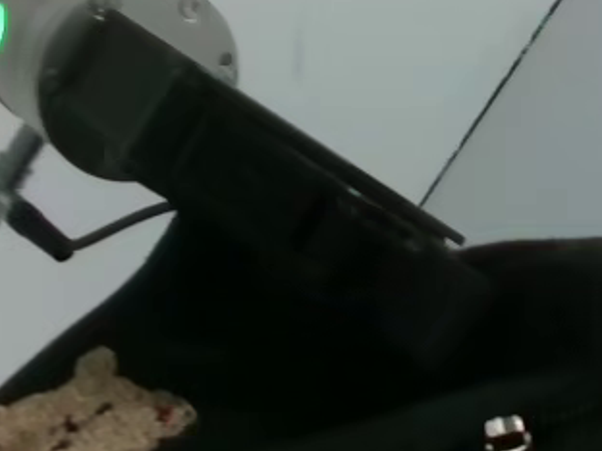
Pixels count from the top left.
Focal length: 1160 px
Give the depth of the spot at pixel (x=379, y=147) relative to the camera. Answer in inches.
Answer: 35.8 in.
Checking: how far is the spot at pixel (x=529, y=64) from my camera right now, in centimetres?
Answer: 96.1 cm.
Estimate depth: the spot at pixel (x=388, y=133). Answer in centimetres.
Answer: 91.1 cm.
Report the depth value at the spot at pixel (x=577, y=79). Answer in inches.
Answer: 36.3 in.
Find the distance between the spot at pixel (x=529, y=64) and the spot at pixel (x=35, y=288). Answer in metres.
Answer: 0.437 m.
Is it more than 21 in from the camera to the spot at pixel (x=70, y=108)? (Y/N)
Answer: N.
